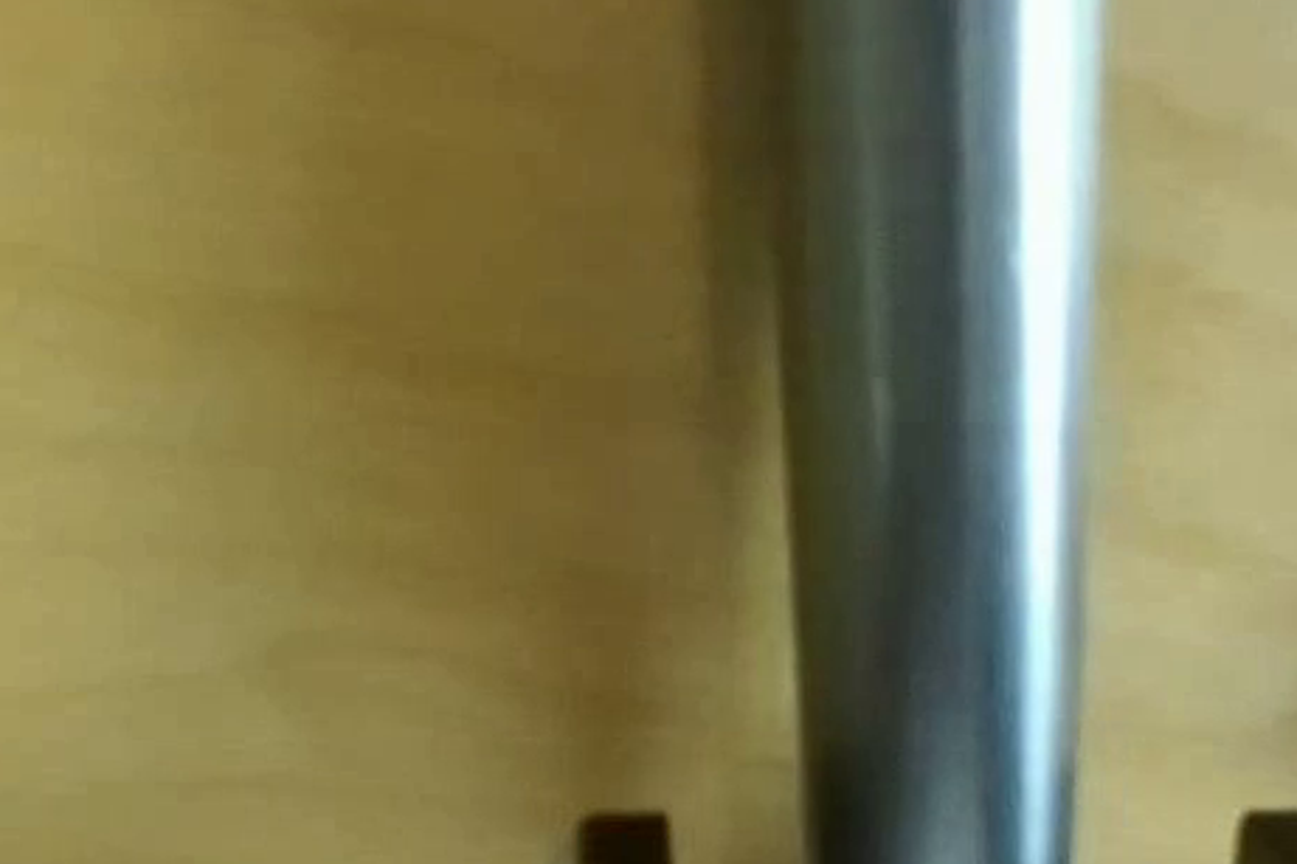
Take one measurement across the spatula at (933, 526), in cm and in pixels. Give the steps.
Actual span ≈ 2.0 cm
Opposite edges: (791, 526), (1078, 526)
Span in pixels = 1078 - 791 = 287 px
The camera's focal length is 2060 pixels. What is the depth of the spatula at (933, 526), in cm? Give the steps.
Distance from the camera = focal length · actual span / span in pixels = 2060 · 2.0 / 287 = 14.4 cm
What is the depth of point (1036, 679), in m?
0.149
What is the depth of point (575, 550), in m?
0.165
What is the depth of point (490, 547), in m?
0.164
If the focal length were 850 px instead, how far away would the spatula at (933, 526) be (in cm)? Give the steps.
Distance from the camera = focal length · actual span / span in pixels = 850 · 2.0 / 287 = 5.9 cm
